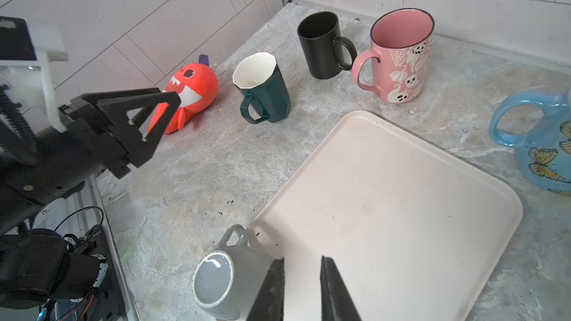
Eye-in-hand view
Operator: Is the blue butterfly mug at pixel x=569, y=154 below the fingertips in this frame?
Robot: No.
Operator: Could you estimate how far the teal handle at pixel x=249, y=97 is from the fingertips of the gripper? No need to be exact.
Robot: Around 13 inches.
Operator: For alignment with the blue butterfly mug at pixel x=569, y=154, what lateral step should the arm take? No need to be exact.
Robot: Right 11 inches.
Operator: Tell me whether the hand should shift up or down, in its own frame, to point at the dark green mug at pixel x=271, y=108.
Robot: Down.
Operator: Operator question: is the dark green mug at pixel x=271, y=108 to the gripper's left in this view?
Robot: Yes.
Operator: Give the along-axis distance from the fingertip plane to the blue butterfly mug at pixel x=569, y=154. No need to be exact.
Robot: Around 6 inches.
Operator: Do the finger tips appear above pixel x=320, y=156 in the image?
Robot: No.
